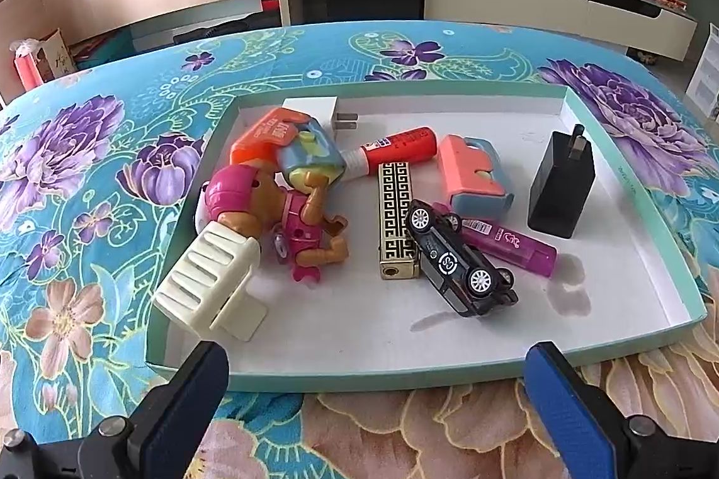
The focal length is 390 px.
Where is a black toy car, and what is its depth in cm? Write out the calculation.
Position in the image: (461, 260)
Opposite edges: (430, 283), (470, 245)
Apparent size = √((470 − 430)² + (283 − 245)²) = 55 px
Actual size ≈ 2.7 cm
Distance = focal length × actual size / apparent size = 390 × 2.7 / 55 = 19.1 cm
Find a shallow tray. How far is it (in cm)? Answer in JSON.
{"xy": [672, 276], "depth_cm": 18.1}
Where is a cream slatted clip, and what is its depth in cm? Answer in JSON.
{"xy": [209, 279], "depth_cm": 15.9}
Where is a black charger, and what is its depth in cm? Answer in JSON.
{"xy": [561, 184], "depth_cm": 19.5}
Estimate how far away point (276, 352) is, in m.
0.184
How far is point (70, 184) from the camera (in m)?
0.275
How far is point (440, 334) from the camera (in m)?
0.187
